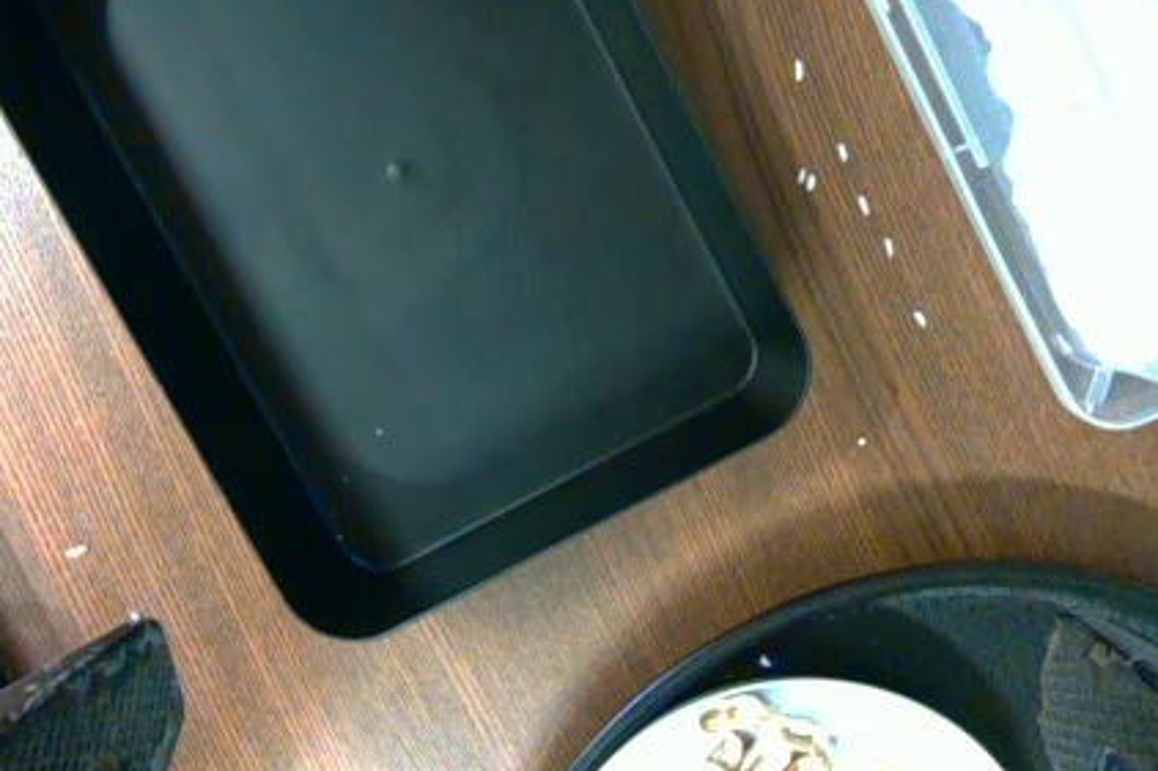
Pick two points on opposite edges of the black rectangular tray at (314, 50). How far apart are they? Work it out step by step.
Physical span ≈ 19.5 cm
Edges: (103, 278), (632, 6)
Apparent span = √((632 − 103)² + (278 − 6)²) = 595 px
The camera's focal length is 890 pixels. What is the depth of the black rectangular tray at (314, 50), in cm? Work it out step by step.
Depth = focal length × physical span / apparent span = 890 × 19.5 / 595 = 29.2 cm
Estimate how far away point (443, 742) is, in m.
0.333
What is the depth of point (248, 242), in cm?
31.3
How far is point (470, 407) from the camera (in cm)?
32.1
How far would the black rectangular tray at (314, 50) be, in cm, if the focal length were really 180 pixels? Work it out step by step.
Depth = focal length × physical span / apparent span = 180 × 19.5 / 595 = 5.9 cm
